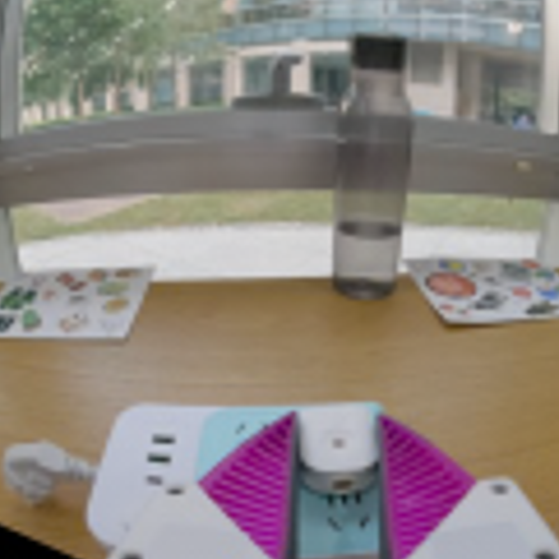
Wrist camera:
Estimate the distance between the camera and the spot at column 542, row 233. Reply in plain English.
The distance between the camera and the spot at column 542, row 233 comes out to 58.7 centimeters.
Estimate the distance between the camera and the spot at column 265, row 48. Reply in plain English.
The distance between the camera and the spot at column 265, row 48 comes out to 44.2 centimeters.
Estimate the distance between the camera and the spot at column 505, row 316. Reply in plain English.
The distance between the camera and the spot at column 505, row 316 comes out to 35.4 centimeters.
